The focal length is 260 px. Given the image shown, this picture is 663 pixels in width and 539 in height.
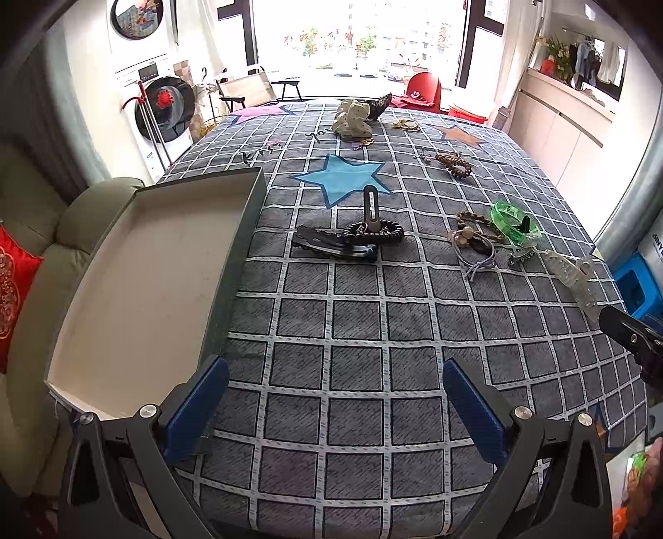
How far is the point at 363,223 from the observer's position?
0.250 meters

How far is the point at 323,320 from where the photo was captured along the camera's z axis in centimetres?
20.0

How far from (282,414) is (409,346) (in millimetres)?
106

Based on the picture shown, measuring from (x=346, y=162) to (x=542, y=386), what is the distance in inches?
14.34

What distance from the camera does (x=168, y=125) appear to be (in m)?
1.250

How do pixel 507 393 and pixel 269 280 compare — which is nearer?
pixel 507 393

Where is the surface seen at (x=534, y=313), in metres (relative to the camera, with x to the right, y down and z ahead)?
(0.200, 0.030, 0.198)

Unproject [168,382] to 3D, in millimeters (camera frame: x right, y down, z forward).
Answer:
(-132, 78, 162)

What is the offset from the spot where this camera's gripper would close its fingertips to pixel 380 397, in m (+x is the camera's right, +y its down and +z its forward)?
(0.032, 0.044, 0.034)

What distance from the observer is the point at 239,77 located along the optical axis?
1.235 metres

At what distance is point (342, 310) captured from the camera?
0.671 ft

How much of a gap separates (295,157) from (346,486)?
397 mm

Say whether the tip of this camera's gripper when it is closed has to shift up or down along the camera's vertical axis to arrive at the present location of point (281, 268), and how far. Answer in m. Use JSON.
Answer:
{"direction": "up", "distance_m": 0.049}

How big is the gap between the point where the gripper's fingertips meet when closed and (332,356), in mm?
55

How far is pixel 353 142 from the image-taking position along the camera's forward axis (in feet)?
1.261

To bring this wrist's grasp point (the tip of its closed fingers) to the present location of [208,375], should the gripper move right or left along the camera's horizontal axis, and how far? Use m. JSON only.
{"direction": "left", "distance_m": 0.048}

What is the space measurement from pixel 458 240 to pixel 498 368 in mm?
136

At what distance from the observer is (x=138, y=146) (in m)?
0.842

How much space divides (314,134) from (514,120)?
2135 millimetres

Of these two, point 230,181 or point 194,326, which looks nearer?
point 194,326

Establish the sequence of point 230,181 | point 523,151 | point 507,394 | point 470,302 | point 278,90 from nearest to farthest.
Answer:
point 507,394
point 470,302
point 230,181
point 523,151
point 278,90

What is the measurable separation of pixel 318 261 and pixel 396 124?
388mm

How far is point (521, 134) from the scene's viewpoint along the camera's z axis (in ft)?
4.529

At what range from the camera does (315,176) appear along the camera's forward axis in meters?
0.318

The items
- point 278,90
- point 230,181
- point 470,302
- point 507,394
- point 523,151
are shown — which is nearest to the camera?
point 507,394

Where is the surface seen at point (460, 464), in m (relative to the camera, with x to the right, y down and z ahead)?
(0.089, 0.126, 0.130)

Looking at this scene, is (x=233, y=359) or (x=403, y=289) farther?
(x=403, y=289)
